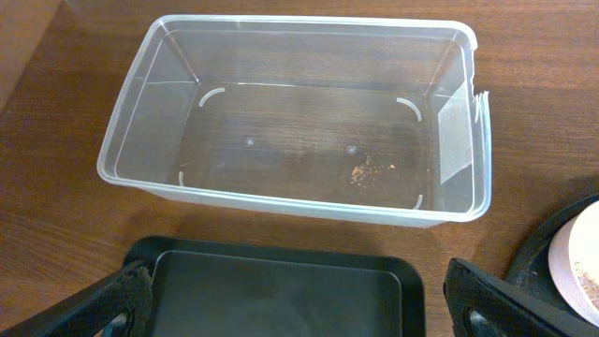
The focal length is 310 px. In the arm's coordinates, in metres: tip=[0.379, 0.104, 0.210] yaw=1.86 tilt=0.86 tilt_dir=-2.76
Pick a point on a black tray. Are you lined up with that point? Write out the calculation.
Black tray: at (234, 289)
Where the gripper would land if it went straight down: (323, 291)
Error right in the image ≈ -0.088 m
Error up in the image ≈ 0.000 m
Image right, in the arm's axes = (cos(yaw), sin(yaw)) = (cos(1.86), sin(1.86)) = (-0.285, 0.958)
Image up, in the arm's axes = (-sin(yaw), cos(yaw)) = (-0.958, -0.285)
Move = error right × image right + error up × image up = -0.088 × (-0.285, 0.958) + 0.000 × (-0.958, -0.285) = (0.025, -0.084) m
Target = tip + move = (0.379, 0.104) + (0.025, -0.084) = (0.404, 0.020) m
Length of the move = √(0.025² + (-0.084)²) = 0.088 m
Lined up (within 0.02 m)? 0.088 ≥ 0.02, so no
